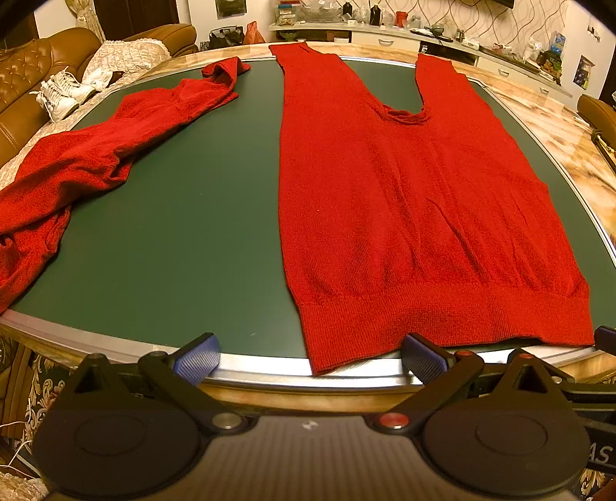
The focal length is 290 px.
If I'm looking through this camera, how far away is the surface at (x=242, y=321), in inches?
6.4
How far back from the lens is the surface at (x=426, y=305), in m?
0.163
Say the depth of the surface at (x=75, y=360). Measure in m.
0.141
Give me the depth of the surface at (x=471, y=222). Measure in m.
0.202
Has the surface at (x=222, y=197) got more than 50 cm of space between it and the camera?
no
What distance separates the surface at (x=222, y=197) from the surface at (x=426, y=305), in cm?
17.4
